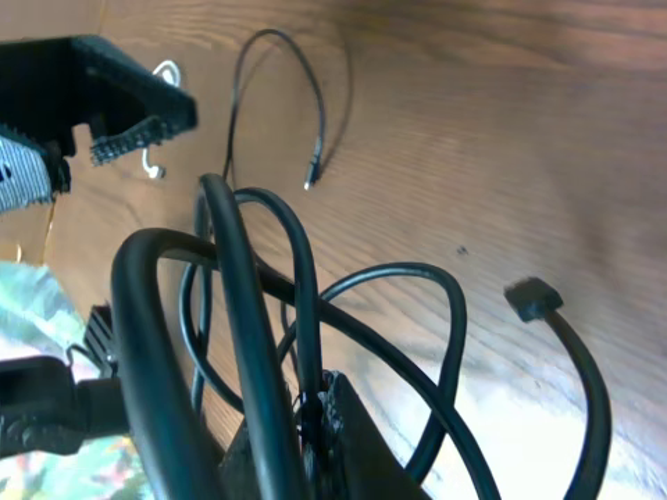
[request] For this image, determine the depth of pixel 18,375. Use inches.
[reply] 15.8
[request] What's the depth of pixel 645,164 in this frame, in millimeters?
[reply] 237
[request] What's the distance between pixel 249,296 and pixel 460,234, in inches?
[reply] 9.2
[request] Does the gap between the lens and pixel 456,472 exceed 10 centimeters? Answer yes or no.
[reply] Yes.
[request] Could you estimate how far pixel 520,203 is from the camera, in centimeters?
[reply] 27.4
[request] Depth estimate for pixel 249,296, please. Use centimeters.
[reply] 8.4
